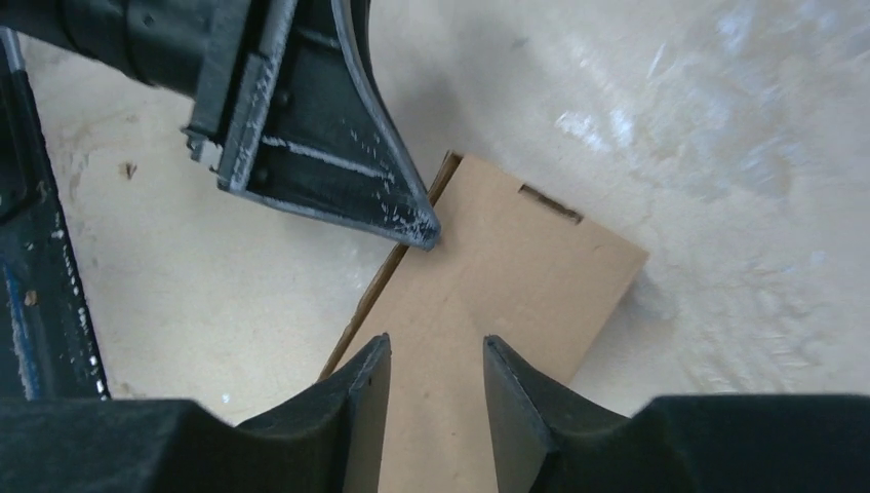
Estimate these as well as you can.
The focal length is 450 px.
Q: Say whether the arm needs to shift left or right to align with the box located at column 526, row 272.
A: Right
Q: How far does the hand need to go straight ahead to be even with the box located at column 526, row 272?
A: 42 mm
